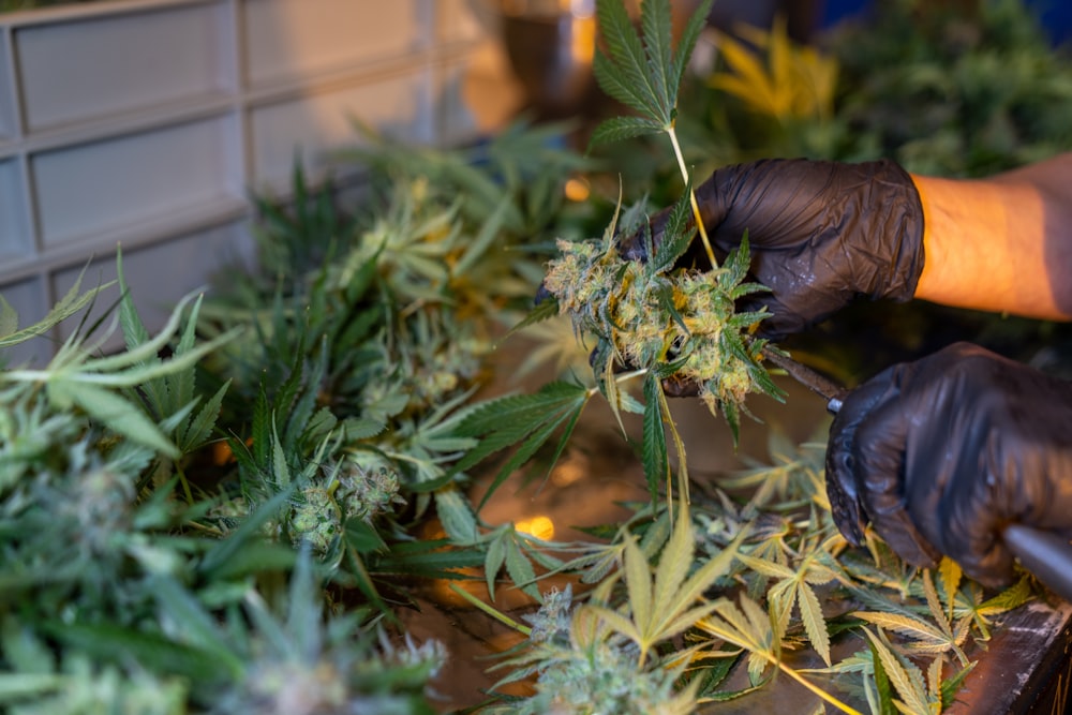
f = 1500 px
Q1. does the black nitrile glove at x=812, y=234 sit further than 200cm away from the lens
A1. No.

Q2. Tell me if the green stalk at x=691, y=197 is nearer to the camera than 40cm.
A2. No.

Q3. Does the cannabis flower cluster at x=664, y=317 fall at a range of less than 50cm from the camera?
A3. No.

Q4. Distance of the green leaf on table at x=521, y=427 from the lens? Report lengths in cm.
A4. 71.4cm.

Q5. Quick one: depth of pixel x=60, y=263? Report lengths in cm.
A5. 93.3cm.

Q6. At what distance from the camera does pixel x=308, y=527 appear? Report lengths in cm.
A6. 65.1cm.

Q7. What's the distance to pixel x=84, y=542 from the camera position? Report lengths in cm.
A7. 53.4cm.

